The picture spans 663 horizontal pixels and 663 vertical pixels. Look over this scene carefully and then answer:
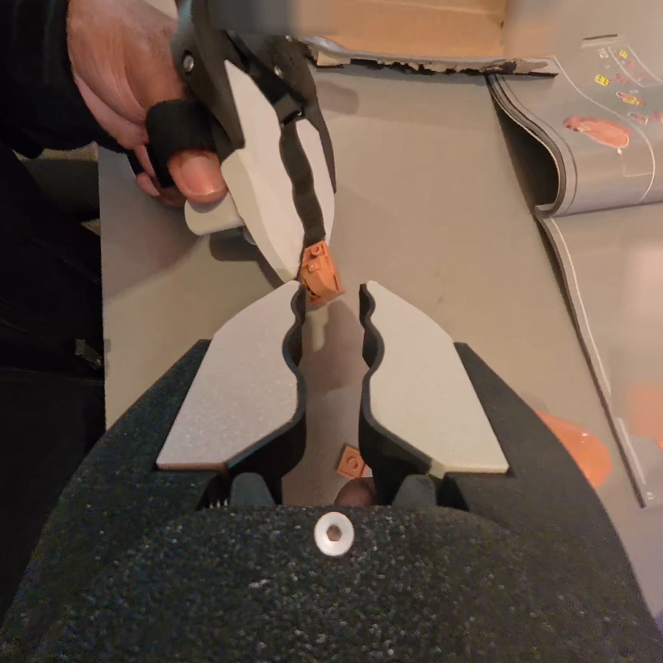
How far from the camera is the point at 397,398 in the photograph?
78 millimetres

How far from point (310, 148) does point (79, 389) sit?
20.3 cm

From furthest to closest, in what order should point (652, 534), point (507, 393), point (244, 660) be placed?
point (652, 534) → point (507, 393) → point (244, 660)

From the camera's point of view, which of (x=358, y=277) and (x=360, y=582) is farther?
(x=358, y=277)

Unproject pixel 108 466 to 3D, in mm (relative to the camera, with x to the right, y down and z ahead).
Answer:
(-42, 25, 64)

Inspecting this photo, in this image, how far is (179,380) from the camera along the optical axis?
8.2cm

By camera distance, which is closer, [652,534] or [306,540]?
[306,540]

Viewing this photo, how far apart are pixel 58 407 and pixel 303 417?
7.78 inches

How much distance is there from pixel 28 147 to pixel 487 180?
1.061 feet

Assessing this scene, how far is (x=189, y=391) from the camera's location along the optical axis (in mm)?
79

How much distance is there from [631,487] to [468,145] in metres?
0.250

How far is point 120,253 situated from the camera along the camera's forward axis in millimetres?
226

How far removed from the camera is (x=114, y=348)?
214 mm

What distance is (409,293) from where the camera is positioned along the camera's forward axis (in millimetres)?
220

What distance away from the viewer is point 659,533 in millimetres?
191

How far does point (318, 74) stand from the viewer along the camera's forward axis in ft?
0.836

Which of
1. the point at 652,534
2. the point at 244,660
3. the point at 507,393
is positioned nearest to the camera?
the point at 244,660

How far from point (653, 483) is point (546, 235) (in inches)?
6.41

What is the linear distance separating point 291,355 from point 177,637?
0.066 meters

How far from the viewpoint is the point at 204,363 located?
0.086 metres

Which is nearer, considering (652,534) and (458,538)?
(458,538)

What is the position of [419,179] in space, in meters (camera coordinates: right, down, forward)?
(0.066, -0.116, 0.236)

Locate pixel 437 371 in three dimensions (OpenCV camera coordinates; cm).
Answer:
(2.8, 1.0, 8.5)
